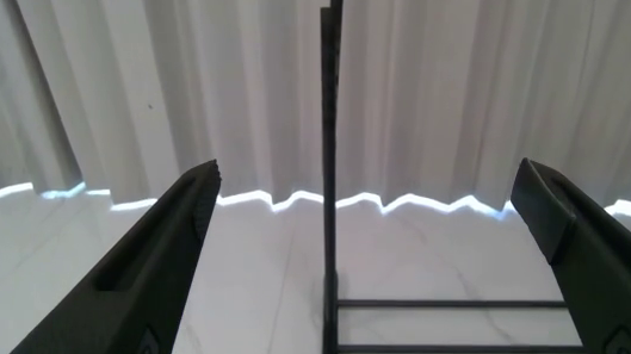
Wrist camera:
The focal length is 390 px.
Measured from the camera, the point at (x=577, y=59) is 113.2 cm away.
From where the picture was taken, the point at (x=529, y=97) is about 118.3 cm away.
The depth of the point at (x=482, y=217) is 133.1 cm.
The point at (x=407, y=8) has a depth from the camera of 109.3 cm.
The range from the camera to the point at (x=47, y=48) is 120.3 cm.
